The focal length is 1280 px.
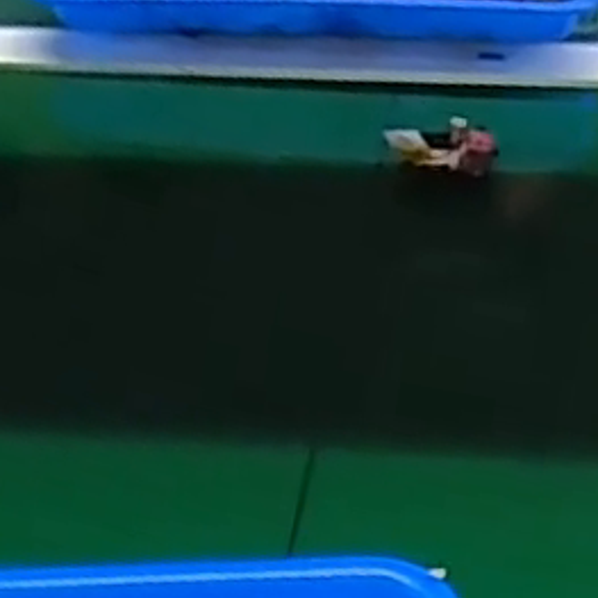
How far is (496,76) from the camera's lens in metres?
0.73

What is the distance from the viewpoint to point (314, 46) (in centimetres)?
74.3

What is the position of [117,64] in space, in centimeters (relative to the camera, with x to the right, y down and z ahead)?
(-10.1, -13.0, 75.1)

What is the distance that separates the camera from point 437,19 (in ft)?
2.36

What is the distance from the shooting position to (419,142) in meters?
0.64

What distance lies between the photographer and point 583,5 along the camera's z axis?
705mm

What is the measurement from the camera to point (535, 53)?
0.72 m

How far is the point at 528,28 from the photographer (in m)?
0.71

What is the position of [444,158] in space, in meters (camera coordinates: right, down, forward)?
(0.072, -0.069, 0.638)

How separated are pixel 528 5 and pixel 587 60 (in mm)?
45

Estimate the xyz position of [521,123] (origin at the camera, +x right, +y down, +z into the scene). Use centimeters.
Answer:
(13.0, -10.2, 75.3)

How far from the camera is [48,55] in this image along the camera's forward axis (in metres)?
0.75

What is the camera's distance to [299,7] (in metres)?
0.72
